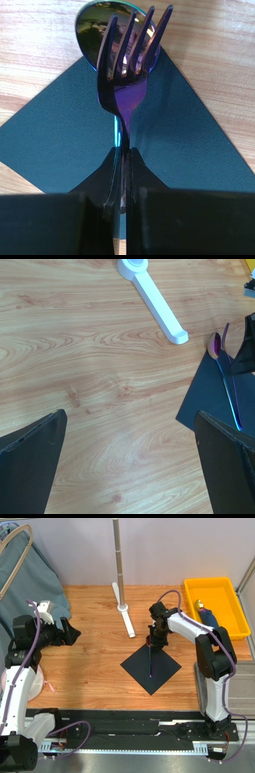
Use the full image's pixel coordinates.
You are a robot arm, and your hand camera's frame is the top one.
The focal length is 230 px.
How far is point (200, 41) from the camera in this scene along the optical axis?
11.1 centimetres

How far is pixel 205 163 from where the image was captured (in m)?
0.167

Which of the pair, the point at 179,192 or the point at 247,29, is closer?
the point at 179,192

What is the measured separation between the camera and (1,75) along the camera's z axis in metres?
0.153

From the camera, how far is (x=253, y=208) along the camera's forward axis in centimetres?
3.3

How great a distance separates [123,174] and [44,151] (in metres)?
0.122

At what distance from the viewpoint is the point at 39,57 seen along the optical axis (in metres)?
0.137

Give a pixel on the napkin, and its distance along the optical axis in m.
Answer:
(53, 143), 0.190 m

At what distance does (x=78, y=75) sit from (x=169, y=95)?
0.056 m

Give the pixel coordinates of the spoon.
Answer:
[88, 26]

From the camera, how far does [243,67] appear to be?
11.5cm

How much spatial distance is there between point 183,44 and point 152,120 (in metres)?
0.053

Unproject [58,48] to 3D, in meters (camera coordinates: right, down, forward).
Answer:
(-0.040, -0.046, 0.131)

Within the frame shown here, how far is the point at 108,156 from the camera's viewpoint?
128 millimetres

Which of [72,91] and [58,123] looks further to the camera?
[58,123]

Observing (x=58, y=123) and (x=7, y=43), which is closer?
(x=7, y=43)

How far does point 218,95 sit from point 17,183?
0.230m

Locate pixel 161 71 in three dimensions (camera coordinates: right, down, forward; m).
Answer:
(0.019, -0.031, 0.126)

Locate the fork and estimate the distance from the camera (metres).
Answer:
(127, 85), 0.112 metres

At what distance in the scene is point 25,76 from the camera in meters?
0.149
